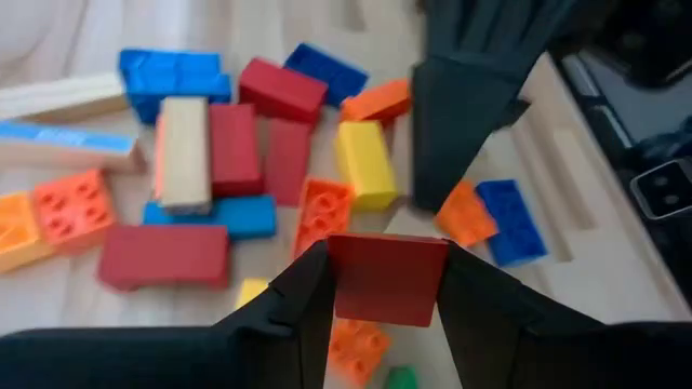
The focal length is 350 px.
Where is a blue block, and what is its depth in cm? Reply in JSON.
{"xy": [517, 246], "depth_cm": 25.4}
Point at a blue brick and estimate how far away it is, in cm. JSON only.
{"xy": [245, 214], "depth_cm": 21.9}
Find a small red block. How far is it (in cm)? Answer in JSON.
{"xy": [387, 265], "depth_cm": 9.6}
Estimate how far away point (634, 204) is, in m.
0.33
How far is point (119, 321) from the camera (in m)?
0.19
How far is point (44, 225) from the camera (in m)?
0.18
